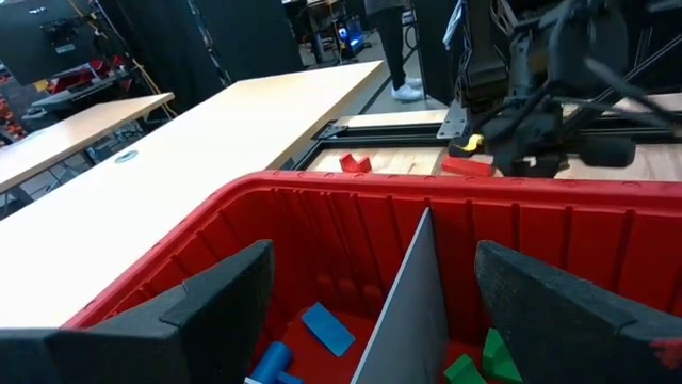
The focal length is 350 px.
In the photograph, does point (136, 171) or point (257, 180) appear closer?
point (257, 180)

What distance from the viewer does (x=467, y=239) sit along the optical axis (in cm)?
27.5

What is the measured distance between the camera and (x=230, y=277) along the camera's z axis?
0.255 ft

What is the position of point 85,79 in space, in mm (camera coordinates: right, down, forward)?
(-1835, -821, 2424)

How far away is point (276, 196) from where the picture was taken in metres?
0.357

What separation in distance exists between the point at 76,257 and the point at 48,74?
7.335 ft

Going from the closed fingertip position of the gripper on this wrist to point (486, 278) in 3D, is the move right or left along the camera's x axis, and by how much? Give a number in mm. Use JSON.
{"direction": "right", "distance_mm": 31}

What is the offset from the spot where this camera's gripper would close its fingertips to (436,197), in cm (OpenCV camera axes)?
(6.2, -1.7, 16.0)

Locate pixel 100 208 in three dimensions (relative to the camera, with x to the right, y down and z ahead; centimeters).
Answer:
(-58.4, 3.2, 82.1)

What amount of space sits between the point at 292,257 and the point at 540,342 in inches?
13.74

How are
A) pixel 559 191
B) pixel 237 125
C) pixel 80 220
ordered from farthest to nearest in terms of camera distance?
pixel 237 125 > pixel 80 220 > pixel 559 191

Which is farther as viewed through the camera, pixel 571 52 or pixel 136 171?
pixel 136 171

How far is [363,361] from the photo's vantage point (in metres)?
0.185

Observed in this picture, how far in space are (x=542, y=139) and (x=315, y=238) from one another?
25.7 cm

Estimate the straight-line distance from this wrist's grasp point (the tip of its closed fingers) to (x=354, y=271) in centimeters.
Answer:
27.1

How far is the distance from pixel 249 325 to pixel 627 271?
260mm

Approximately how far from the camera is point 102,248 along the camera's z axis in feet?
2.165

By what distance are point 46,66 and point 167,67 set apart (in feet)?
4.244

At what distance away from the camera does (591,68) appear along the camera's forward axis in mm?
293

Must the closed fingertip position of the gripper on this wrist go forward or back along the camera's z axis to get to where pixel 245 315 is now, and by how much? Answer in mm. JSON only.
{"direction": "back", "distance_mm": 25}

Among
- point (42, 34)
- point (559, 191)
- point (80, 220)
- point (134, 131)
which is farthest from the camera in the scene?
point (134, 131)

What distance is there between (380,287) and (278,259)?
0.123 m

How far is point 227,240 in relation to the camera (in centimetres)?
35.6

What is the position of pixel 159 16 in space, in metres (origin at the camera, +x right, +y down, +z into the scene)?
(-1.696, -1.637, 3.134)

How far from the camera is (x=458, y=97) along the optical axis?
652mm

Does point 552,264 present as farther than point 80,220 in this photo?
No

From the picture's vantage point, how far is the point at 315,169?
0.766 meters
